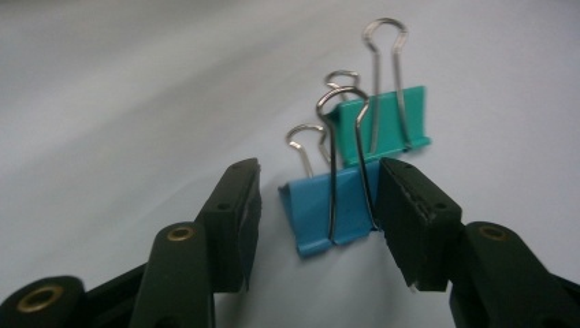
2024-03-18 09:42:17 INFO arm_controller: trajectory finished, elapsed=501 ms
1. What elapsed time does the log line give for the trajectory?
The log line gives an elapsed time of 501 ms.
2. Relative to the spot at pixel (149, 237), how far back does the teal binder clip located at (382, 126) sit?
Just about 2.2 cm.
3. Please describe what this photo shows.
Two binder clips, one blue and one teal green, sit close together on a plain pale surface. Two black gripper fingers reach in from the bottom of the photo, on either side of the blue clip.
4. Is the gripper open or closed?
It is open.
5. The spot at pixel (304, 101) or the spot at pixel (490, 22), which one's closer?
Should be the spot at pixel (304, 101).
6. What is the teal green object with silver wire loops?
It is a binder clip.
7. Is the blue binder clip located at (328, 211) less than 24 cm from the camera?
yes
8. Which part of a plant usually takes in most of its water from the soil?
The roots
